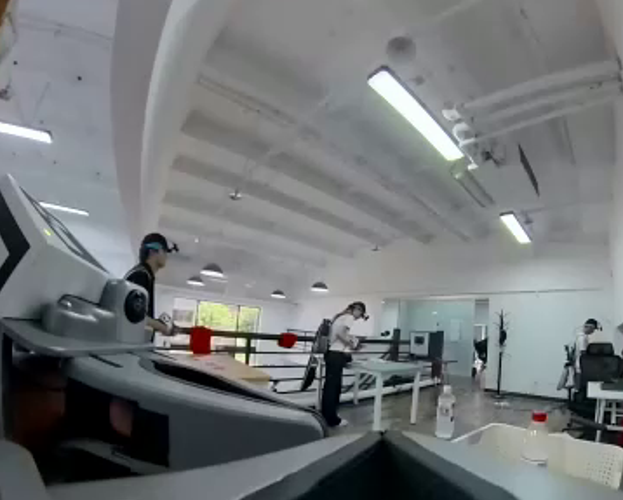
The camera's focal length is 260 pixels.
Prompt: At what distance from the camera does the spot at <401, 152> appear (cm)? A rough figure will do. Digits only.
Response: 331

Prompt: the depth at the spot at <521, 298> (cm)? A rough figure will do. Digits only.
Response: 401

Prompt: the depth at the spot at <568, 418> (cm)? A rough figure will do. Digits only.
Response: 202

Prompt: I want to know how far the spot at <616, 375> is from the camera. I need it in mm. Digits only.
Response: 1471

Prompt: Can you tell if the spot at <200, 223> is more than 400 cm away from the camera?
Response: Yes.

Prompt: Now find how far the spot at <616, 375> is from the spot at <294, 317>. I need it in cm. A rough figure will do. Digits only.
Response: 600

